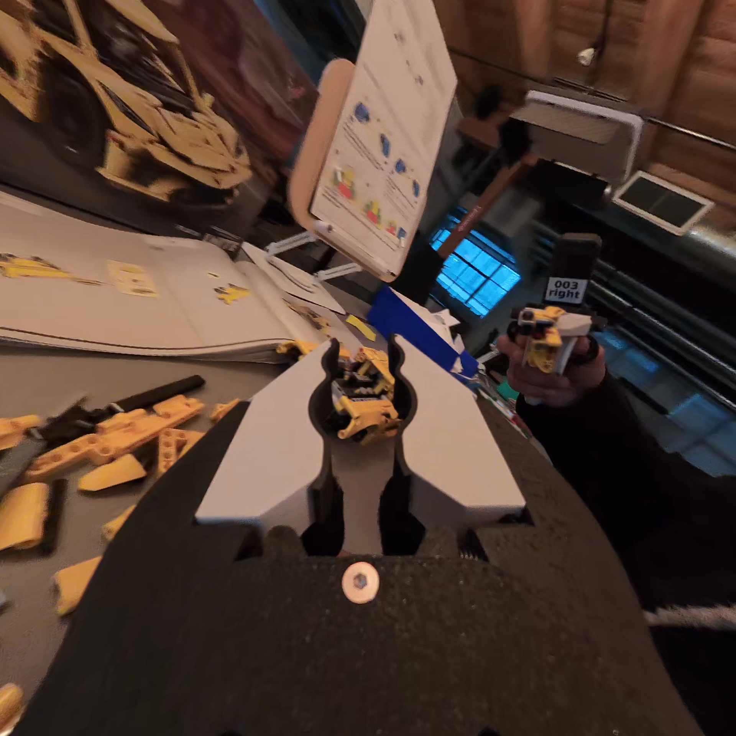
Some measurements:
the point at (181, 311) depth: 11.2 inches.
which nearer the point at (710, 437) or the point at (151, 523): The point at (151, 523).
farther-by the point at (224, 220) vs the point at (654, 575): 6.1 inches.
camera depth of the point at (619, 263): 187.7 inches.
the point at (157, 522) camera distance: 2.4 inches.
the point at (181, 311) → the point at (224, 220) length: 8.5 inches.
